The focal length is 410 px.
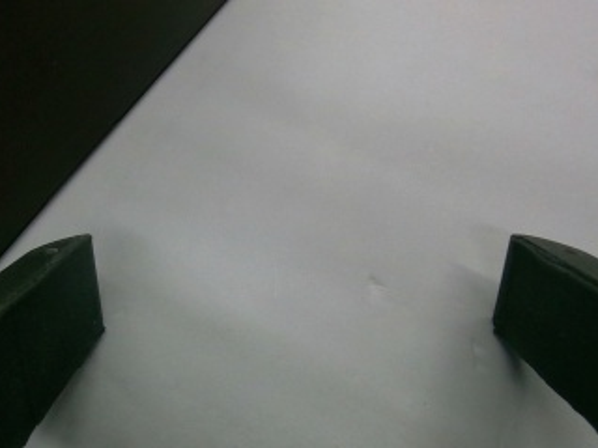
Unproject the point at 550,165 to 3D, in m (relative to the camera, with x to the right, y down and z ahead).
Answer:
(0.070, -0.017, 0.120)

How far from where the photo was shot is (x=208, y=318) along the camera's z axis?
0.310 ft

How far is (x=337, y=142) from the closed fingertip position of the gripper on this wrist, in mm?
33

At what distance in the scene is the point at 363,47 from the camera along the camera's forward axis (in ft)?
0.45

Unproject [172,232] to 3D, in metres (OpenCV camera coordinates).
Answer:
(-0.033, 0.002, 0.103)

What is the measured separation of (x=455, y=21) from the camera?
0.15m

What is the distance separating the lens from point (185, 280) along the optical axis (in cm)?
9.8

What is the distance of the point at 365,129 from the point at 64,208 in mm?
88

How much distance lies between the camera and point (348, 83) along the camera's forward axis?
0.427 ft

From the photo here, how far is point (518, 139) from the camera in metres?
0.12

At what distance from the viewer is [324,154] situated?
0.12 m

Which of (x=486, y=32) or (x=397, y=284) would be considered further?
(x=486, y=32)

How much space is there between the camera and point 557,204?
0.11 m

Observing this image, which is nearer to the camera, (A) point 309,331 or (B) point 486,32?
(A) point 309,331

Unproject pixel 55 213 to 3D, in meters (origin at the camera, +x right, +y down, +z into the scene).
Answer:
(-0.066, -0.003, 0.103)

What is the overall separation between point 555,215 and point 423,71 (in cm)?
5.8

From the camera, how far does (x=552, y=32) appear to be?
0.15 m

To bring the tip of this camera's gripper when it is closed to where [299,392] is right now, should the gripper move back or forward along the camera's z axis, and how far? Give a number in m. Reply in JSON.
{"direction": "back", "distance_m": 0.024}

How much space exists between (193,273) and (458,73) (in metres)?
0.10

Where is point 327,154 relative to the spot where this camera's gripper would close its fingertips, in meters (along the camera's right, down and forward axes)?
(0.009, -0.026, 0.004)

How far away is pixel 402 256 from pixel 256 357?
0.04 m

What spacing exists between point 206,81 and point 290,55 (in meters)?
0.03

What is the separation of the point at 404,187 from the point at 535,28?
8.5cm

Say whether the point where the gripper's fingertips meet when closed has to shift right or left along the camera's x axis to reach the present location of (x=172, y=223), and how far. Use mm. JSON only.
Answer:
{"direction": "left", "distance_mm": 32}
